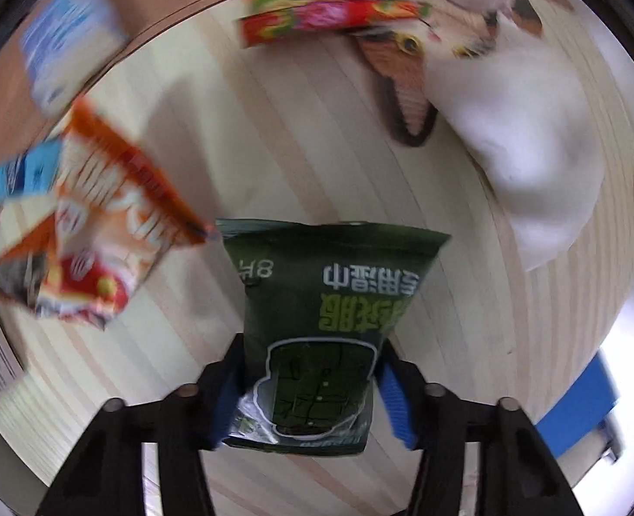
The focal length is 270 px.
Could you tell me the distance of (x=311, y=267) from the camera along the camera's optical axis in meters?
0.081

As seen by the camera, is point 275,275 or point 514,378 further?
point 514,378

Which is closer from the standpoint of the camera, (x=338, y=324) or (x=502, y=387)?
(x=338, y=324)

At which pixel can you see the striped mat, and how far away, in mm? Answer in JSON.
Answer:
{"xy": [229, 147], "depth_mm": 103}

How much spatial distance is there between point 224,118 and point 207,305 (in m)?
0.087

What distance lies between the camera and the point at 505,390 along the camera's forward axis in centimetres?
15.8

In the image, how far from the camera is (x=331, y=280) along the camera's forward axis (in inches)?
3.21

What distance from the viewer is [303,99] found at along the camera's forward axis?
0.103m

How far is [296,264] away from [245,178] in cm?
5.0

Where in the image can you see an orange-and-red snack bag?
[104,225]

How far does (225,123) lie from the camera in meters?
0.100

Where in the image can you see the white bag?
[520, 134]

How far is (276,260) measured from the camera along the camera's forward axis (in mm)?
81

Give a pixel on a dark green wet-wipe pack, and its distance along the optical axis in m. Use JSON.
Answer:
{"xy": [329, 303], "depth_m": 0.082}

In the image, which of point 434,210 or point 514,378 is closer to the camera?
point 434,210

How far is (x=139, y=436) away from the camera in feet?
0.171

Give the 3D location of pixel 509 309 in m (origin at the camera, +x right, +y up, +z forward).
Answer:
(0.128, -0.033, 0.141)

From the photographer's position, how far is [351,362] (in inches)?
3.41

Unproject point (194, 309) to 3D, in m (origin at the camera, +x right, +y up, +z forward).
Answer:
(-0.059, -0.025, 0.118)

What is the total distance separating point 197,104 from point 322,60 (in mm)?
60

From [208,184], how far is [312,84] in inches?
2.53
